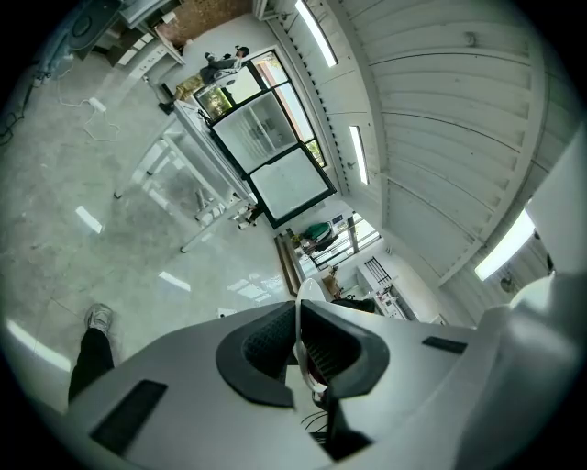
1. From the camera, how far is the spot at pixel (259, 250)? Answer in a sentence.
In this image, the depth of the spot at pixel (259, 250) is roughly 277.1 centimetres.
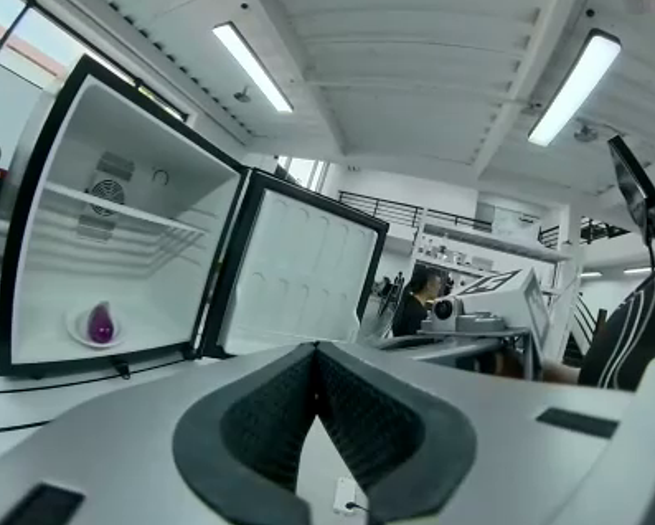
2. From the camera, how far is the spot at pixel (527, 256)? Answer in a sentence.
In this image, the depth of the spot at pixel (527, 256) is roughly 259.7 centimetres.
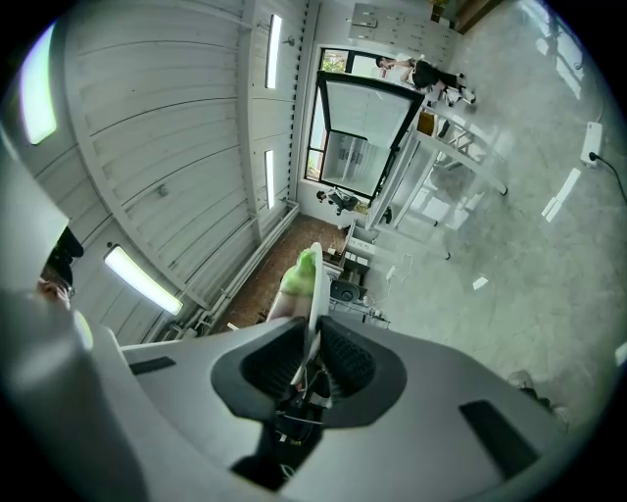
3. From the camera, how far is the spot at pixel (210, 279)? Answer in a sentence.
In this image, the depth of the spot at pixel (210, 279) is roughly 257.8 centimetres.
